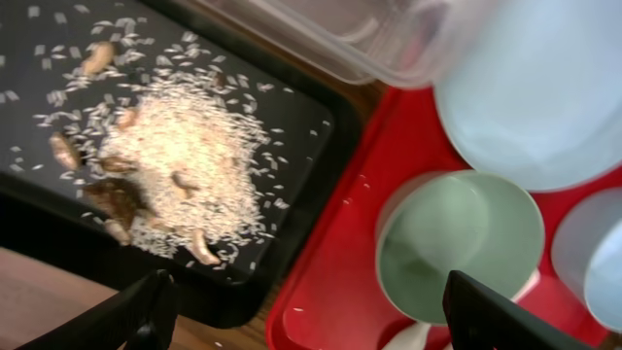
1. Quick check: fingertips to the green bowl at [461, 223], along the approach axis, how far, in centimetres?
14.6 centimetres
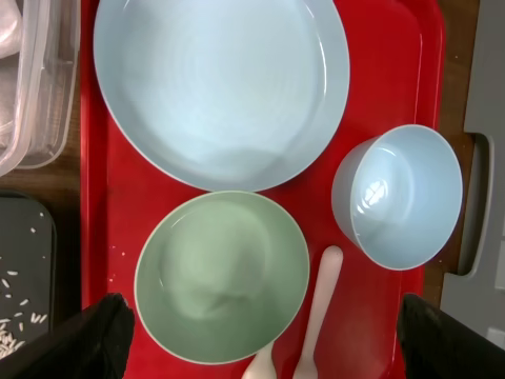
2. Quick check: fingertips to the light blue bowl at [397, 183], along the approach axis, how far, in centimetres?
22.4 centimetres
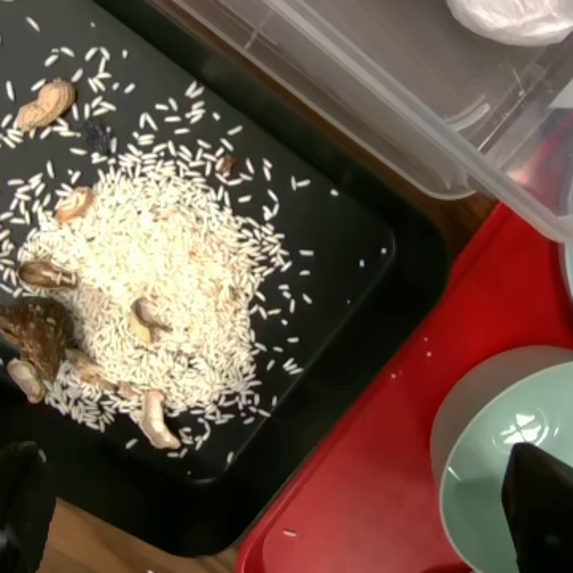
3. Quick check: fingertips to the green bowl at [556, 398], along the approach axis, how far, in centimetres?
14.3 centimetres
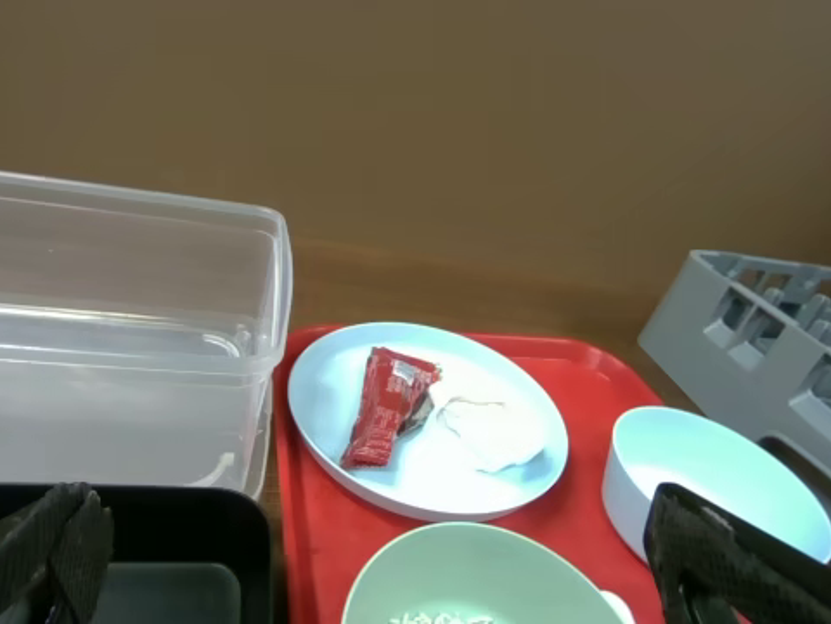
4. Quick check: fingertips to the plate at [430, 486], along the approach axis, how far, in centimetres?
17.9 centimetres
